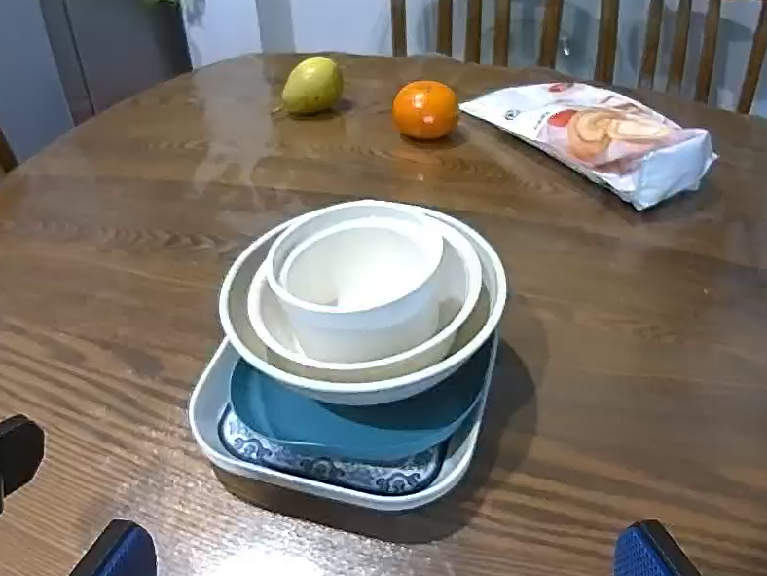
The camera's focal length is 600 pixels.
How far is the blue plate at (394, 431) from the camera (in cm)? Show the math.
True size ≈ 12.1 cm
Edges: (239, 418), (479, 399)
Size in pixels = √((479 − 239)² + (418 − 399)²) = 241 px
Depth = focal length × true size / size in pixels = 600 × 12.1 / 241 = 30.1 cm
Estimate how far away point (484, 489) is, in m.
0.293
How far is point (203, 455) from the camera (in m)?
0.311
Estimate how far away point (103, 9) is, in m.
1.127
